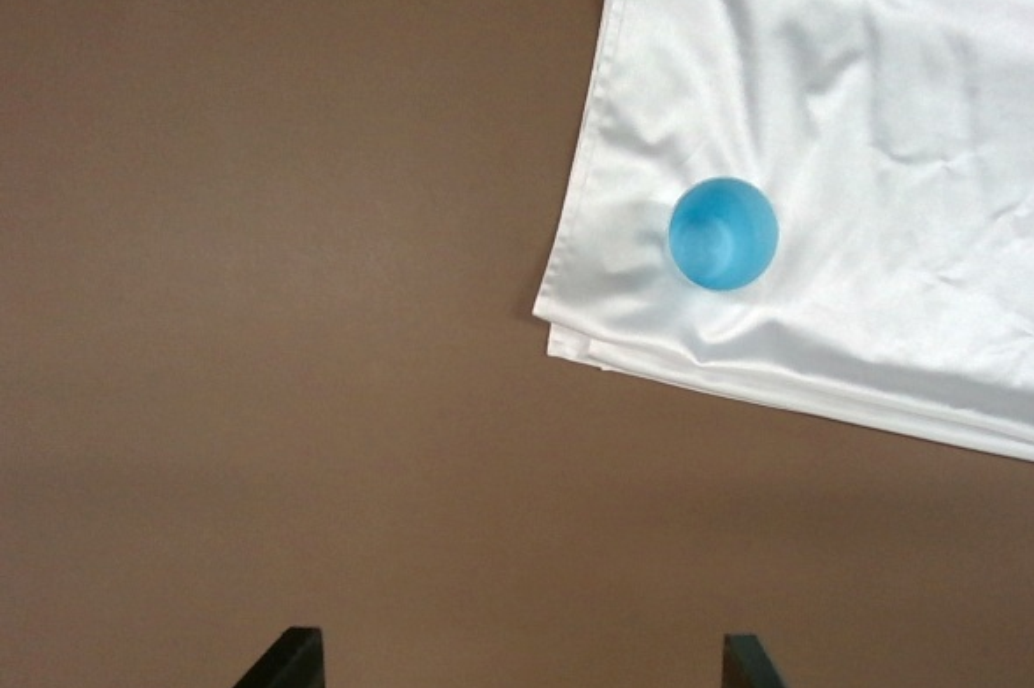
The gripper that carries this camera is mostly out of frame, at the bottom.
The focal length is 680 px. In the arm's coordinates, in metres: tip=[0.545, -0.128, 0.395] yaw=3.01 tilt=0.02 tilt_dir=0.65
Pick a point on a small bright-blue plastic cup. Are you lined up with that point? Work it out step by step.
Small bright-blue plastic cup: at (724, 232)
Where the gripper would land: (562, 433)
Error right in the image ≈ 0.113 m
Error up in the image ≈ 0.146 m
Image right, in the arm's axes = (cos(yaw), sin(yaw)) = (cos(3.01), sin(3.01)) = (-0.991, 0.131)
Image up, in the arm's axes = (-sin(yaw), cos(yaw)) = (-0.131, -0.991)
Move = error right × image right + error up × image up = 0.113 × (-0.991, 0.131) + 0.146 × (-0.131, -0.991) = (-0.131, -0.130) m
Target = tip + move = (0.545, -0.128) + (-0.131, -0.130) = (0.414, -0.258) m
Length of the move = √((-0.131)² + (-0.130)²) = 0.185 m
Lined up (within 0.02 m)? 0.185 ≥ 0.02, so no
